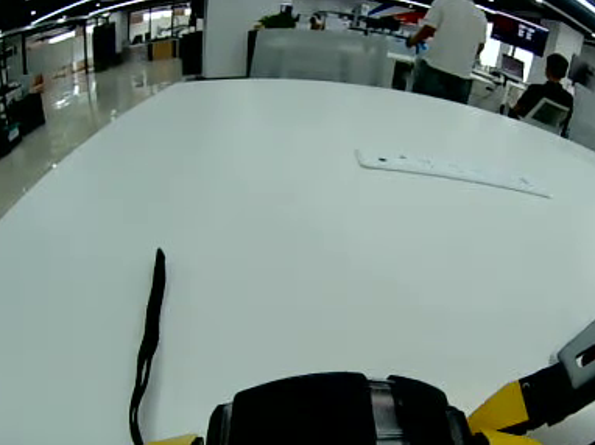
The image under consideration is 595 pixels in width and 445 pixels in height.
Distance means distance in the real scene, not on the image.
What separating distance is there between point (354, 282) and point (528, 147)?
25.66 inches

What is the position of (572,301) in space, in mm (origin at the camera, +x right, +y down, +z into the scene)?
(237, 60, 208)

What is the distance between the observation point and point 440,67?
94.21 inches

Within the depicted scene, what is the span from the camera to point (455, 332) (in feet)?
0.607

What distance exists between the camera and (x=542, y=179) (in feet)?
1.455

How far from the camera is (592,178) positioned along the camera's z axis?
53.7cm

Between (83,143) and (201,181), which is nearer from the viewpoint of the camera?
(201,181)

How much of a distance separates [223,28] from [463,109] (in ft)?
16.341

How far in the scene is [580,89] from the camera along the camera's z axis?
1.058m

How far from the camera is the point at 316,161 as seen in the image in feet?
1.264

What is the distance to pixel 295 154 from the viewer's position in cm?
39.8

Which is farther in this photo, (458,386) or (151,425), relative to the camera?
(458,386)

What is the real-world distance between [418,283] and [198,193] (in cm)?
21.6

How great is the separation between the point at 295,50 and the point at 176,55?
486.3 cm

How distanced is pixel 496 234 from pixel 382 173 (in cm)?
14.6

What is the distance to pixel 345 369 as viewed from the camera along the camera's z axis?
164 mm

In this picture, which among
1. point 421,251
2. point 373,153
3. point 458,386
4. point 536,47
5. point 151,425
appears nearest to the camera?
point 151,425

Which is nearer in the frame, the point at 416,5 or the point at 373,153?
the point at 373,153

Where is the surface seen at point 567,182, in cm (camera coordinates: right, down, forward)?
(48.8, -9.8, 46.0)

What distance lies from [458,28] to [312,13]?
12.004 feet

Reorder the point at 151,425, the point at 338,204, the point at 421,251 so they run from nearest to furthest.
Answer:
the point at 151,425 < the point at 421,251 < the point at 338,204

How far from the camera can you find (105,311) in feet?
0.622

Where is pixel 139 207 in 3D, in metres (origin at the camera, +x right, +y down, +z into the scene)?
(-0.152, -0.019, 0.293)
